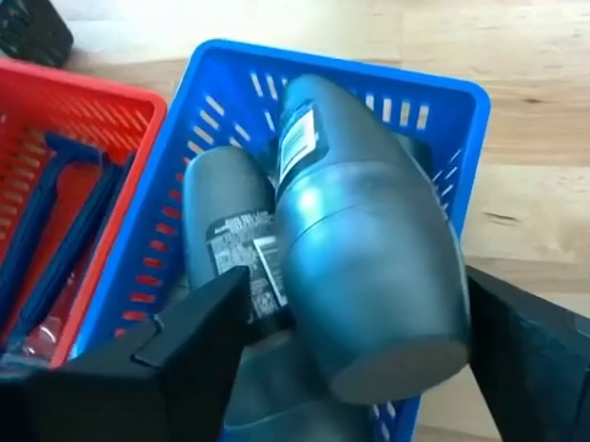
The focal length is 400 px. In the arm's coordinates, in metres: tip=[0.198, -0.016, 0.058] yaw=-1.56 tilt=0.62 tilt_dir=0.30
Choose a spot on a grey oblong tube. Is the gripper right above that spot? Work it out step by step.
Grey oblong tube: pixel (358, 270)
Spot straight below the gripper: (359, 289)
Offset right in the image: about 0.003 m
Offset up in the image: about 0.001 m
Image right, in the arm's axes = (cos(yaw), sin(yaw)) = (cos(-1.56), sin(-1.56)) = (0.011, -1.000)
Image up, in the arm's axes = (-sin(yaw), cos(yaw)) = (1.000, 0.011)
Move = offset right * image right + offset up * image up = 0.003 * (0.011, -1.000) + 0.001 * (1.000, 0.011) = (0.001, -0.003) m
New position = tip + move = (0.198, -0.016) + (0.001, -0.003) = (0.199, -0.019) m
Length of the move = sqrt(0.001^2 + (-0.003)^2) = 0.003 m
Lined up (within 0.02 m)? 0.003 < 0.02, so yes
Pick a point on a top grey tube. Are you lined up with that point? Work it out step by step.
Top grey tube: pixel (422, 306)
Spot straight below the gripper: (359, 289)
Offset right in the image: about 0.015 m
Offset up in the image: about -0.005 m
Image right, in the arm's axes = (cos(yaw), sin(yaw)) = (cos(-1.56), sin(-1.56)) = (0.011, -1.000)
Image up, in the arm's axes = (-sin(yaw), cos(yaw)) = (1.000, 0.011)
Move = offset right * image right + offset up * image up = 0.015 * (0.011, -1.000) + (-0.005) * (1.000, 0.011) = (-0.005, -0.015) m
New position = tip + move = (0.198, -0.016) + (-0.005, -0.015) = (0.193, -0.031) m
Length of the move = sqrt((-0.005)^2 + (-0.015)^2) = 0.016 m
Lined up (within 0.02 m)? 0.016 < 0.02, so yes
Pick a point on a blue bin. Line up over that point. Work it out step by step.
Blue bin: pixel (212, 85)
Spot straight below the gripper: (359, 289)
Offset right in the image: about -0.060 m
Offset up in the image: about 0.084 m
Image right, in the arm's axes = (cos(yaw), sin(yaw)) = (cos(-1.56), sin(-1.56)) = (0.011, -1.000)
Image up, in the arm's axes = (-sin(yaw), cos(yaw)) = (1.000, 0.011)
Move = offset right * image right + offset up * image up = -0.060 * (0.011, -1.000) + 0.084 * (1.000, 0.011) = (0.083, 0.061) m
New position = tip + move = (0.198, -0.016) + (0.083, 0.061) = (0.281, 0.045) m
Length of the move = sqrt(0.083^2 + 0.061^2) = 0.103 m
Lined up before the move (within 0.02 m)? 0.103 >= 0.02, so no
